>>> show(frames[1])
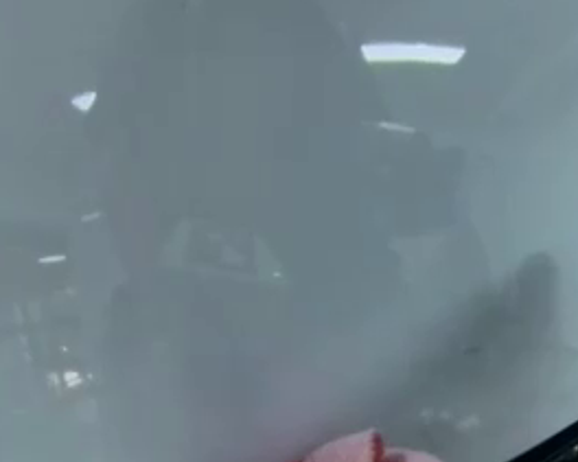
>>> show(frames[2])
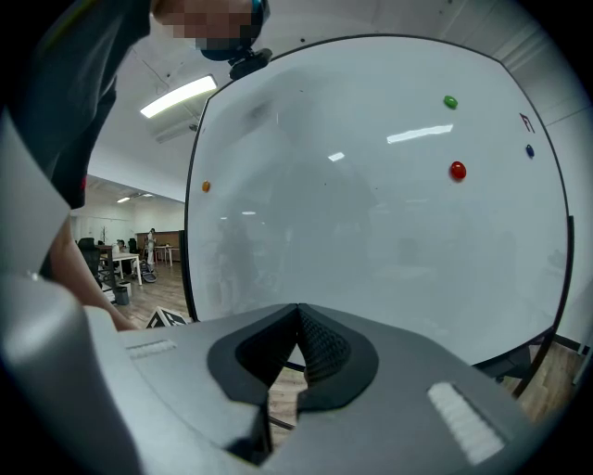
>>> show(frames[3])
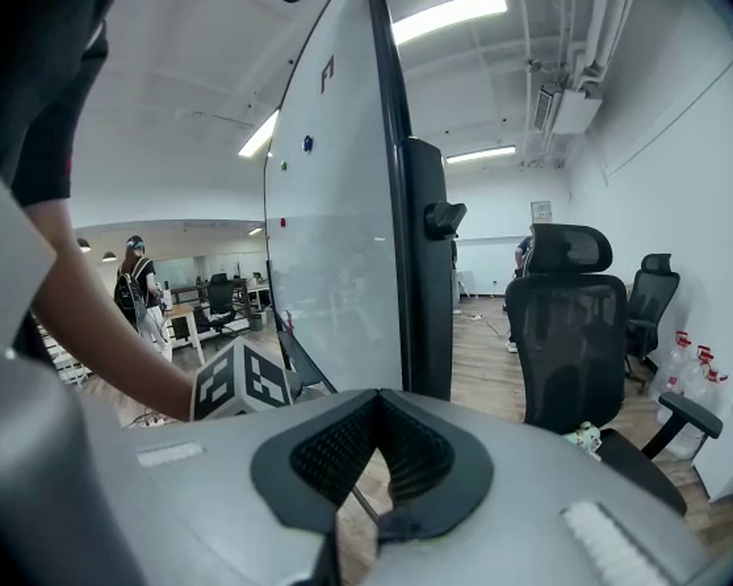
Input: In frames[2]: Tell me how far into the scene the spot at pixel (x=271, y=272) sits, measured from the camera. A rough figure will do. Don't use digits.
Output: twenty-seven centimetres
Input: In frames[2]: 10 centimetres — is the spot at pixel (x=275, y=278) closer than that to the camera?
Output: no
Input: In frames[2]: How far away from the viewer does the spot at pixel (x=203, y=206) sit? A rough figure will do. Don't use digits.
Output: thirty-six centimetres
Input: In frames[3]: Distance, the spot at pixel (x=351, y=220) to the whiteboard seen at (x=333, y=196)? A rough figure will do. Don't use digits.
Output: six centimetres
